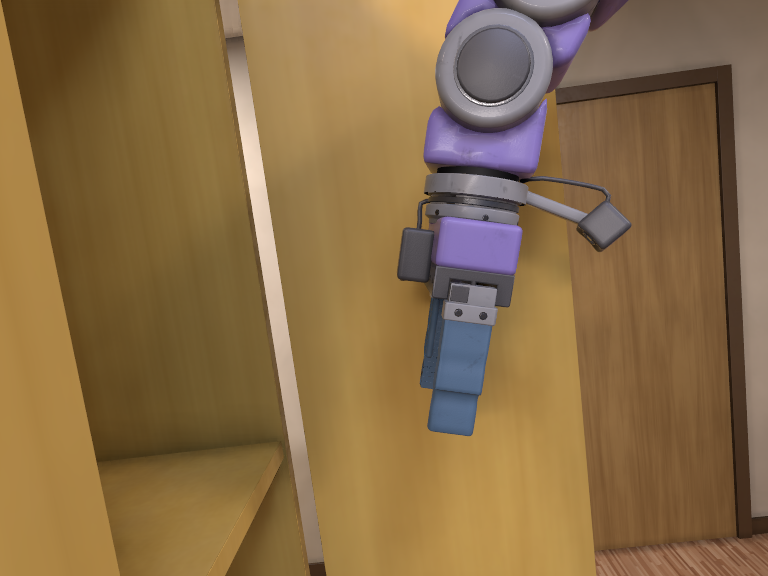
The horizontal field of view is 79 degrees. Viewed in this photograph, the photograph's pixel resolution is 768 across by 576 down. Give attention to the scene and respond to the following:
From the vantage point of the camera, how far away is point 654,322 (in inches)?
81.36

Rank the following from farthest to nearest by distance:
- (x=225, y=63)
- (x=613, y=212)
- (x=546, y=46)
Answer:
(x=225, y=63) > (x=613, y=212) > (x=546, y=46)

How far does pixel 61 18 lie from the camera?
0.427 metres

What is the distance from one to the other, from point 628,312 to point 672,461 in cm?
72.7

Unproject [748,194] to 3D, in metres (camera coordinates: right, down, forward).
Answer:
(1.564, -0.401, 2.012)

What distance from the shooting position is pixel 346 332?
1.524 ft

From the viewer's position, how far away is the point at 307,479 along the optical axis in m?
2.209

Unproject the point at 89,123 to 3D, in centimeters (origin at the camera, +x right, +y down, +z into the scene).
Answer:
(-27.5, -15.4, 43.8)

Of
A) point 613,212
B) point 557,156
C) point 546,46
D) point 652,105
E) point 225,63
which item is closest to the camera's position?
point 546,46

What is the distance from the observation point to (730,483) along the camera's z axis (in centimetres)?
214.3

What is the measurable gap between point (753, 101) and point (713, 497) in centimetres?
175.5

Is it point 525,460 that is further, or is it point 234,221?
point 525,460

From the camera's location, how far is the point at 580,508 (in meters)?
0.522

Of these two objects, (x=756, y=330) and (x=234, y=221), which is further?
(x=756, y=330)

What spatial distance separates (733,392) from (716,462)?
1.103 ft

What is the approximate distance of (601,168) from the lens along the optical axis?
199.7 cm

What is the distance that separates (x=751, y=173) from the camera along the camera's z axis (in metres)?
2.002

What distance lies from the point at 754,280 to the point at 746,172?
469mm

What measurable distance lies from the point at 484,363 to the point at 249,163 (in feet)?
6.455

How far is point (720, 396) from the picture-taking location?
82.58 inches

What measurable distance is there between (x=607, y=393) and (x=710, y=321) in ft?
1.779

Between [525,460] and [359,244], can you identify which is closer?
[359,244]

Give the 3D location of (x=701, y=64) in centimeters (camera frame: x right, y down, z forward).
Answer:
(132.5, -93.3, 195.6)
